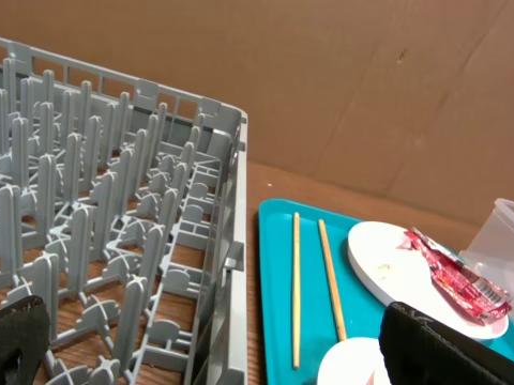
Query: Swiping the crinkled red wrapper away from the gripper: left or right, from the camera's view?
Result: right
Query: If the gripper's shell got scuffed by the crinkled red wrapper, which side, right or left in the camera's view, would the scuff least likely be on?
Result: left
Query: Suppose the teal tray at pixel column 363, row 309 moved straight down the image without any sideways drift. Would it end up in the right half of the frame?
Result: yes
